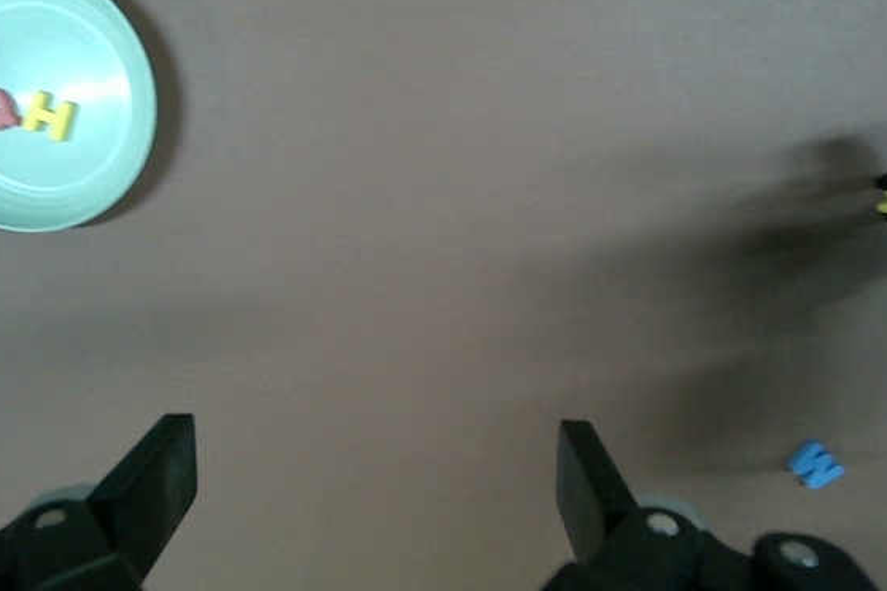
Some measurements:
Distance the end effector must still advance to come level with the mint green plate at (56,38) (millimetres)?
305 millimetres more.
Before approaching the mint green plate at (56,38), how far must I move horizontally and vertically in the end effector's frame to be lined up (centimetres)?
It's 25.8 centimetres to the left and 16.8 centimetres up in the gripper's frame.
